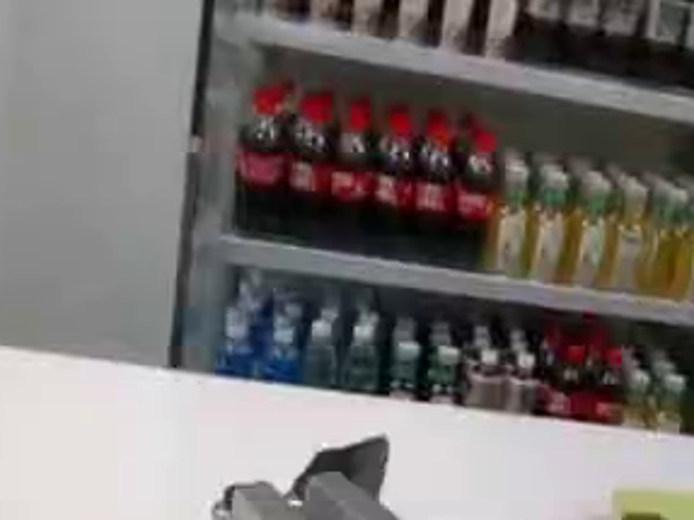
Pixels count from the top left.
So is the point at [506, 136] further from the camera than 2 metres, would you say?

nope

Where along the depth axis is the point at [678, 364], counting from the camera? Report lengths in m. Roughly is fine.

1.5

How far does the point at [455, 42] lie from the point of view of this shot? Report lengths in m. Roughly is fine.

1.3

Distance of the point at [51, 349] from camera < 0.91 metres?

nope

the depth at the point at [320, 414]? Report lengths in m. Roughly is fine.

0.6

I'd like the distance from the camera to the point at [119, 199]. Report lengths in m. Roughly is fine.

2.0

